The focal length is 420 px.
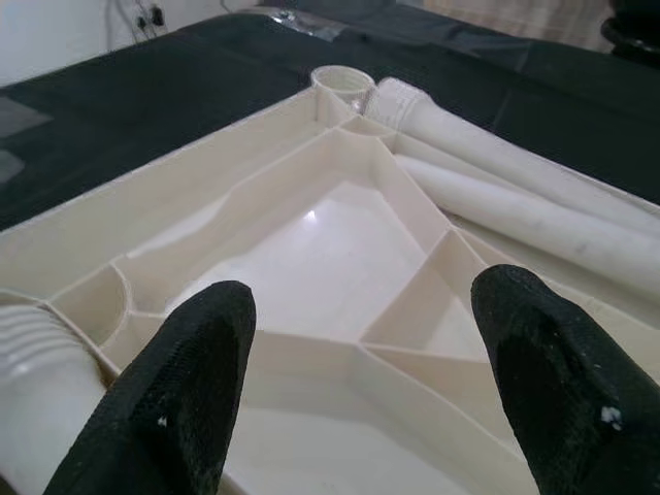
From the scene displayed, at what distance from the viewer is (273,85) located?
0.434m

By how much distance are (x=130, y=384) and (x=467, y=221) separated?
27.8 cm

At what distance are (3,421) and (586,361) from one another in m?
0.183

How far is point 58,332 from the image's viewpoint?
6.70 inches

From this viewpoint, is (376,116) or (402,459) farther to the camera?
(376,116)

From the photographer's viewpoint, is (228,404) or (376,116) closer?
(228,404)

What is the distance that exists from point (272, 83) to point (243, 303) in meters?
0.389

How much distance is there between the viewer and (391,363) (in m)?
0.191

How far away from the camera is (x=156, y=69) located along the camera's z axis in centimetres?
41.7

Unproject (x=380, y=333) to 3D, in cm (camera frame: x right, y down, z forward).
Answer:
(2.5, 4.7, 20.9)

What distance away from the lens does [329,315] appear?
23.0cm

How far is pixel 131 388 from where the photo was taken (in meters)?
0.062

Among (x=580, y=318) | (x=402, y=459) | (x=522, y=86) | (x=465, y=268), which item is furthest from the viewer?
(x=522, y=86)

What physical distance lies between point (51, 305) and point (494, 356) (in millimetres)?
179

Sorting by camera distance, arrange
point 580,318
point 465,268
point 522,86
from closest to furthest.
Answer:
point 580,318 → point 465,268 → point 522,86

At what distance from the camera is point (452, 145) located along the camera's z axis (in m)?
0.323

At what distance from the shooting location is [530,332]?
0.074 m

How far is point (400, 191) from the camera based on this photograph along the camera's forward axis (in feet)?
0.993

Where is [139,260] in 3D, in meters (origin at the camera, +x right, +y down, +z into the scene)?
(-0.097, 0.010, 0.209)

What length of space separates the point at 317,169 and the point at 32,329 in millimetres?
214

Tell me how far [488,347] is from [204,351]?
2.45 inches

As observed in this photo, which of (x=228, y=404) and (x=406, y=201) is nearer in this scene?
(x=228, y=404)

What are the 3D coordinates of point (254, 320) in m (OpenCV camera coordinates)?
(-0.019, 0.020, 0.103)
